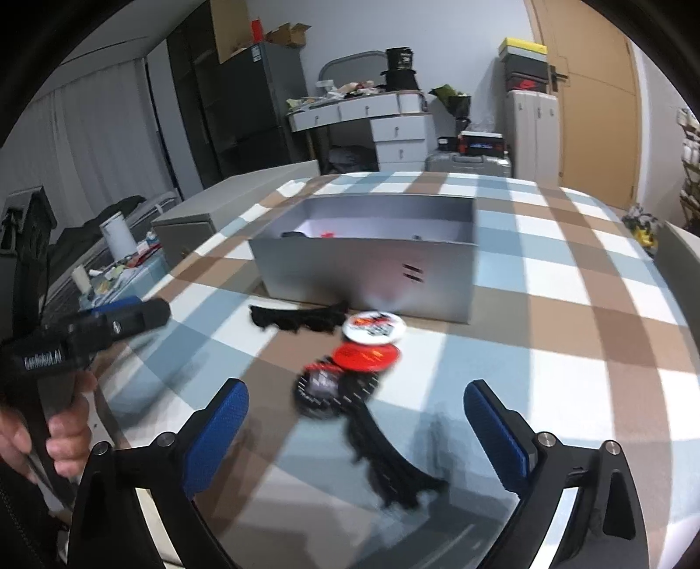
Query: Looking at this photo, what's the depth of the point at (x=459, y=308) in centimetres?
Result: 18.0cm
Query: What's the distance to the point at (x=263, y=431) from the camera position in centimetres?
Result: 14.4cm
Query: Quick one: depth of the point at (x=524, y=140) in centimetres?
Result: 107.6cm
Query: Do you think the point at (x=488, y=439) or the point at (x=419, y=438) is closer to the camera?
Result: The point at (x=488, y=439)
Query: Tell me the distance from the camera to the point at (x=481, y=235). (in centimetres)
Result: 28.3cm
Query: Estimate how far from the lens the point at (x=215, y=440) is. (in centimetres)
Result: 7.7cm
